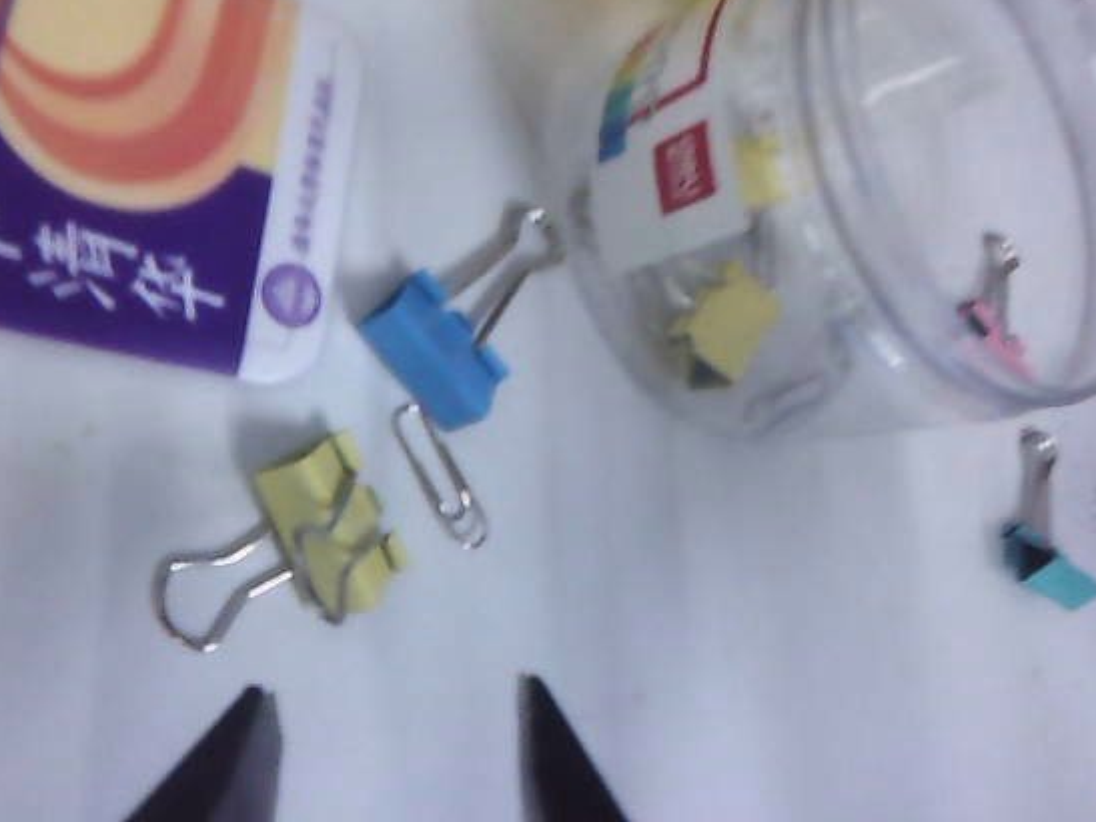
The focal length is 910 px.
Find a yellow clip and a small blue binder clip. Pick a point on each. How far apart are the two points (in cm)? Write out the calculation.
Yellow clip: pixel (718, 339), depth ≈ 17.2 cm
Small blue binder clip: pixel (433, 349), depth ≈ 15.4 cm
Offset in the image plane ≈ 5.3 cm
Depth offset = 17.2 - 15.4 = 1.8 cm
Total distance = sqrt(offset in the image plane^2 + depth offset^2) = sqrt(5.3^2 + 1.8^2) = 5.6 cm
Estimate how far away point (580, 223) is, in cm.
18.5
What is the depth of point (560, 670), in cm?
16.8
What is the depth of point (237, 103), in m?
0.15
